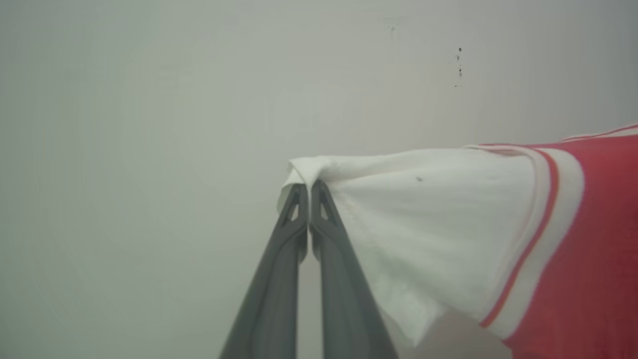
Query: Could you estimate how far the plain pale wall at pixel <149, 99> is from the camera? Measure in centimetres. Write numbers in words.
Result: forty-two centimetres
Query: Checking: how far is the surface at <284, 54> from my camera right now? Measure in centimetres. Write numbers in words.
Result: forty-four centimetres
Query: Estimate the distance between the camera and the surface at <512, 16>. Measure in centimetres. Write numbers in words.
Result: forty-five centimetres
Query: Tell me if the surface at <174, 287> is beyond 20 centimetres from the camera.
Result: yes
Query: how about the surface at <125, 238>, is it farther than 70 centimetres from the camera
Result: no
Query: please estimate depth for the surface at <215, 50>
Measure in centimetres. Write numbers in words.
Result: forty-two centimetres
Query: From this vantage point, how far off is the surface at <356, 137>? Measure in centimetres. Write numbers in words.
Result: forty-eight centimetres
